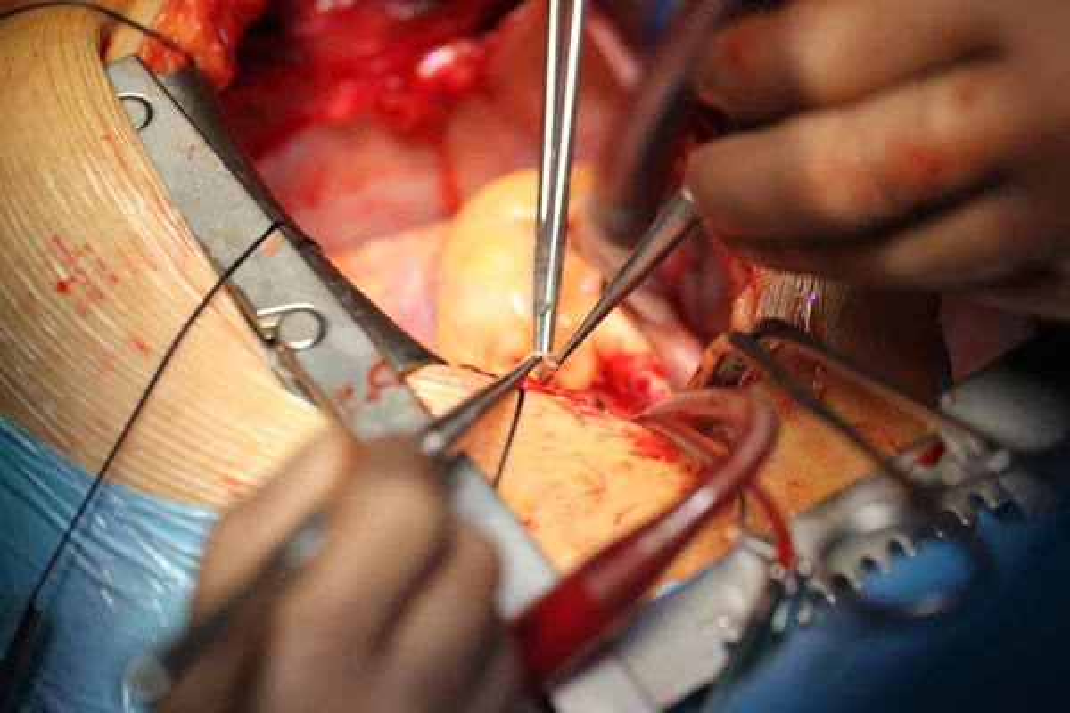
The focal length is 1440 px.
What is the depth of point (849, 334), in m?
0.529
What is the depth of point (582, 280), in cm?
66.1
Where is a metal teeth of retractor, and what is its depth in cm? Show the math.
Location: (905, 542)
Opposite edges: (801, 621), (1001, 487)
Span in pixels = sqrt((1001 - 801)^2 + (621 - 487)^2) = 241 px
Real span: about 7.5 cm
Distance from the camera = focal length * real span / span in pixels = 1440 * 7.5 / 241 = 44.8 cm
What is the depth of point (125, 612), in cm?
46.7
